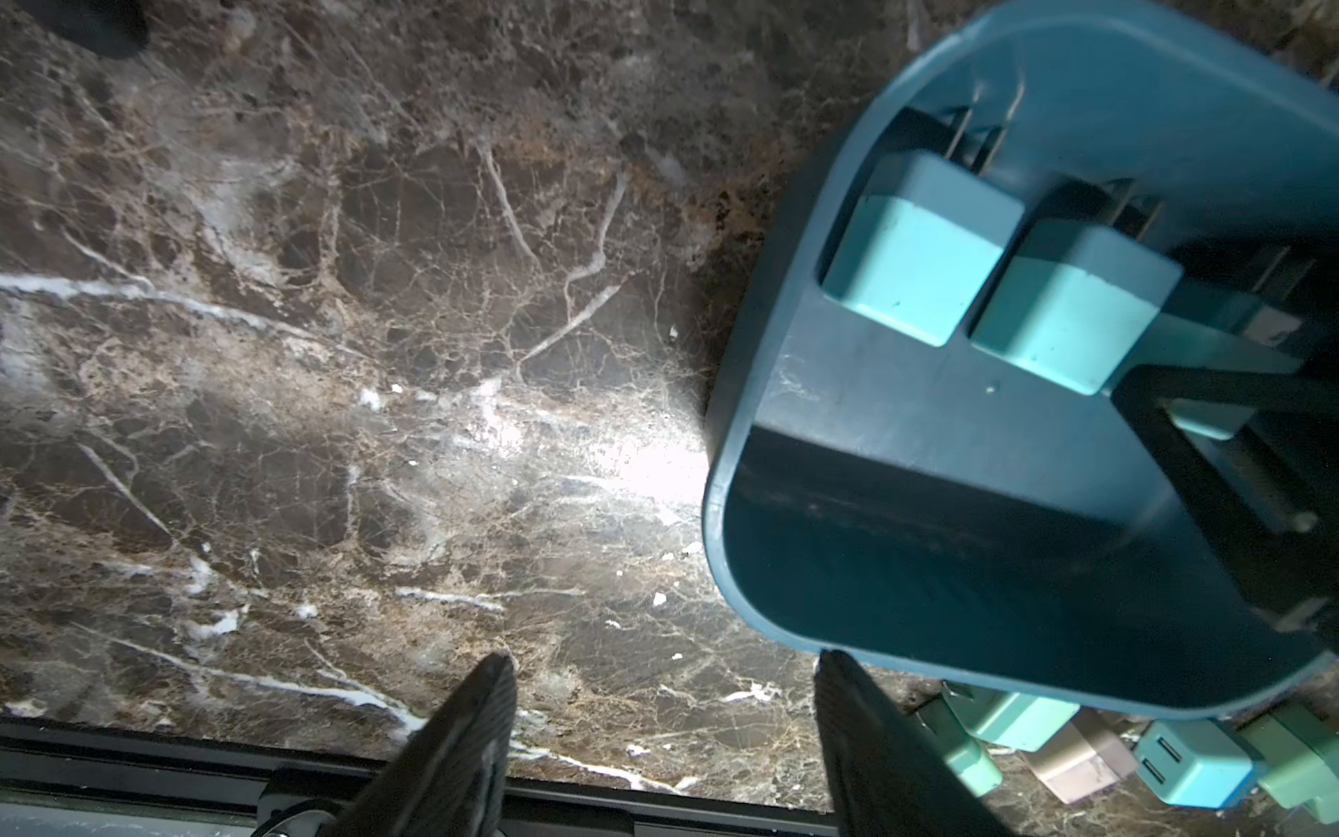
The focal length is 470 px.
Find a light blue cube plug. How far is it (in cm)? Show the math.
Pixel: (932, 224)
Opposite edges: (854, 210), (986, 281)
Size in the image = √((986 − 854)² + (281 − 210)²) = 150 px
Real size ≈ 4.5 cm
Depth = focal length × real size ÷ size in the image = 470 × 4.5 ÷ 150 = 14.1 cm
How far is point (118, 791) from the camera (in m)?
0.234
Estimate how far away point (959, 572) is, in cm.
19.4
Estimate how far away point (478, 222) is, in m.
0.153
